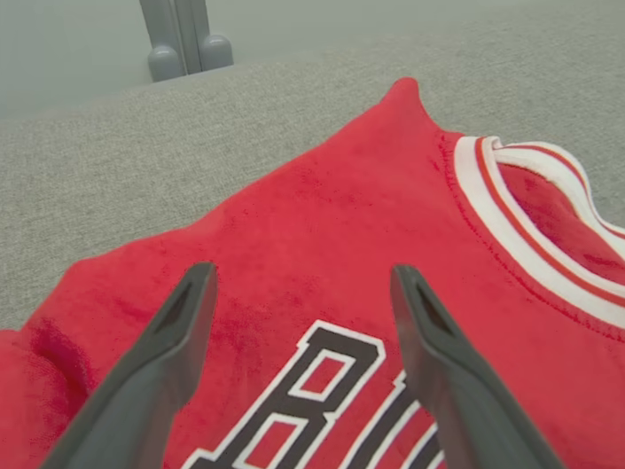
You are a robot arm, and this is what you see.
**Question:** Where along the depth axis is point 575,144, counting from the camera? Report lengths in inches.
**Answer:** Around 9.5 in.

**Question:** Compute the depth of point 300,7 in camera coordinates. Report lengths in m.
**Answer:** Around 0.579 m.

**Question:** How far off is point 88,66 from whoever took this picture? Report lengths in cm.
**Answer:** Around 51.0 cm.

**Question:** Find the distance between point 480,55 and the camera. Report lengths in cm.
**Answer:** Around 30.9 cm.

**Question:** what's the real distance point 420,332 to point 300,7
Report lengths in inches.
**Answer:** Around 23.2 in.

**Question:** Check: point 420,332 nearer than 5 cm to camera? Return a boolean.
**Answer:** False

